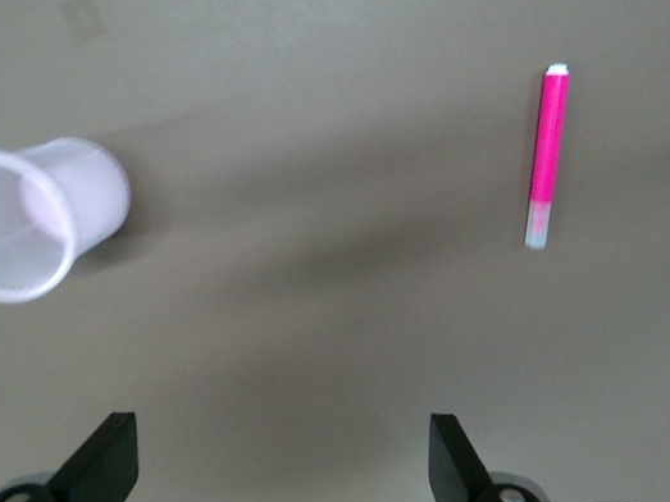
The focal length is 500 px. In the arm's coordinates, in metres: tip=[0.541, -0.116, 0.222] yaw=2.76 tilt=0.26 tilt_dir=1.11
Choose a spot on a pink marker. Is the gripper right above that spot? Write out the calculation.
Pink marker: at (556, 81)
Where the gripper would land: (308, 217)
Offset right in the picture ≈ 0.174 m
Offset up in the picture ≈ 0.097 m
Picture right, in the arm's axes = (cos(yaw), sin(yaw)) = (cos(2.76), sin(2.76)) = (-0.928, 0.372)
Picture up, in the arm's axes = (-sin(yaw), cos(yaw)) = (-0.372, -0.928)
Move = offset right * picture right + offset up * picture up = 0.174 * (-0.928, 0.372) + 0.097 * (-0.372, -0.928) = (-0.198, -0.025) m
Target = tip + move = (0.541, -0.116) + (-0.198, -0.025) = (0.343, -0.141) m
Length of the move = sqrt((-0.198)^2 + (-0.025)^2) = 0.200 m
Lined up (within 0.02 m)? 0.200 >= 0.02, so no
